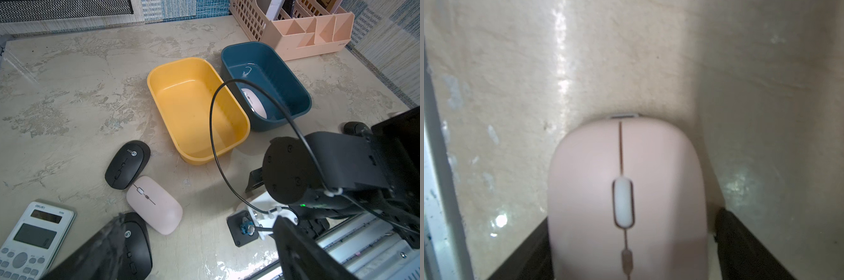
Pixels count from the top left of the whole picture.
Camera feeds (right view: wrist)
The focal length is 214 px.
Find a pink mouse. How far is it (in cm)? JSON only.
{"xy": [625, 169], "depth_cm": 6.9}
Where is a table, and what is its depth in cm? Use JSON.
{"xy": [569, 18], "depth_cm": 7.7}
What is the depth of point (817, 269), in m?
0.10
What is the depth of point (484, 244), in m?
0.10
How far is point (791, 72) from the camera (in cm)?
8.2
